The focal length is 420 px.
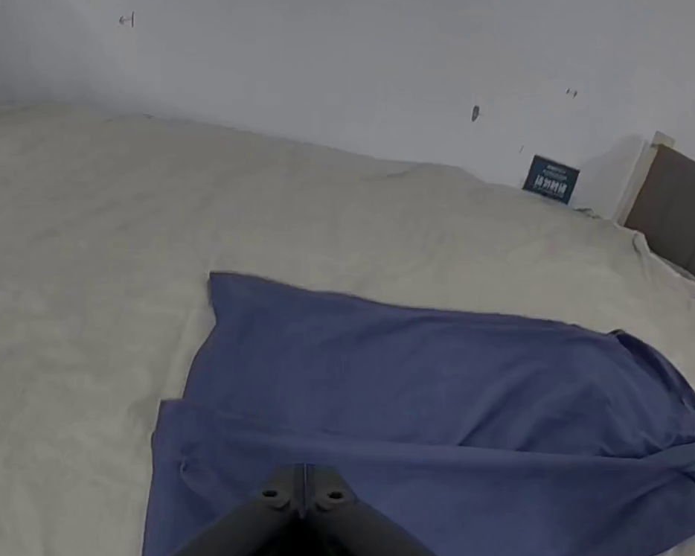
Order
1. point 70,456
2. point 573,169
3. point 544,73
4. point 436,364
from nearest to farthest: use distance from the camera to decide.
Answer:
point 70,456
point 436,364
point 544,73
point 573,169

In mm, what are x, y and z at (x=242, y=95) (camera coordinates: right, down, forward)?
(-272, -488, 1032)

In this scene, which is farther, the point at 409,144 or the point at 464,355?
the point at 409,144

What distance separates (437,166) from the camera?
112.4cm

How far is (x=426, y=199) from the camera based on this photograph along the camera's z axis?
33.45 inches

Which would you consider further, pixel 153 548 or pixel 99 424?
pixel 99 424

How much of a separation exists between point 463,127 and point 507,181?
22.0cm

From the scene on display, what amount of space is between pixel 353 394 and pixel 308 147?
29.83 inches

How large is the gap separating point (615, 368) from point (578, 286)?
23.1 cm

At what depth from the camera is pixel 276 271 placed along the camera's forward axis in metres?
0.496

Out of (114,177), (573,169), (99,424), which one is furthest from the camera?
(573,169)

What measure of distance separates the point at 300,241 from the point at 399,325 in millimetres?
192

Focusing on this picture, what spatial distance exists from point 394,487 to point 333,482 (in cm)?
23.5

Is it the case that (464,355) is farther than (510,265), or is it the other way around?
(510,265)

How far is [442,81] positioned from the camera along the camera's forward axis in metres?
1.036

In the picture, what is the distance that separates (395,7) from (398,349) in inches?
35.74

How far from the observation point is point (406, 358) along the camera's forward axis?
1.404 ft

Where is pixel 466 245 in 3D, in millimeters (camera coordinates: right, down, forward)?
(202, -54, 697)

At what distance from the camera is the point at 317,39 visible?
3.171 ft

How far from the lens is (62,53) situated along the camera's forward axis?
0.909 meters

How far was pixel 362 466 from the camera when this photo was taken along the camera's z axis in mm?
309

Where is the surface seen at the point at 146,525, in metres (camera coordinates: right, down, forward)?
(-0.128, 0.163, 0.223)

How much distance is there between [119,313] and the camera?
0.371 metres
